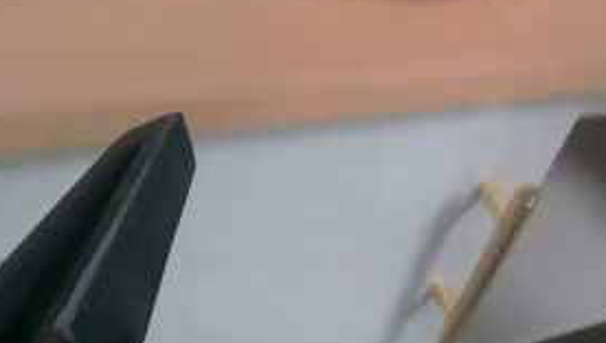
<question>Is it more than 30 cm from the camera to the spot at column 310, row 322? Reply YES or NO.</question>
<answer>YES.</answer>
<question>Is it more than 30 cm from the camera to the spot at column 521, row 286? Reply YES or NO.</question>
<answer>YES.</answer>
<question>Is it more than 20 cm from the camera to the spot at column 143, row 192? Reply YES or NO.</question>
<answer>NO.</answer>
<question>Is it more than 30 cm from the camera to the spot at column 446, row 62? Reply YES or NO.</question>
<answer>NO.</answer>
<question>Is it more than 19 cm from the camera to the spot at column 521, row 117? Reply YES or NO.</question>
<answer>YES.</answer>
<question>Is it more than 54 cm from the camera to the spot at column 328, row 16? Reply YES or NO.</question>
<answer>NO.</answer>
